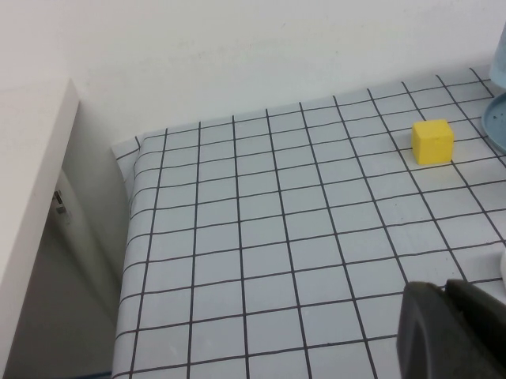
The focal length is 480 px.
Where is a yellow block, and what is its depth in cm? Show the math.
Pixel: (431, 136)
Endpoints: (432, 120), (432, 163)
Apparent size = 163 - 120 = 43 px
True size ≈ 5.1 cm
Distance from the camera = focal length × true size / apparent size = 480 × 5.1 / 43 = 56.9 cm
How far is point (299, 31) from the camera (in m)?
0.67
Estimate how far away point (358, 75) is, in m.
0.72
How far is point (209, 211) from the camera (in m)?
0.57
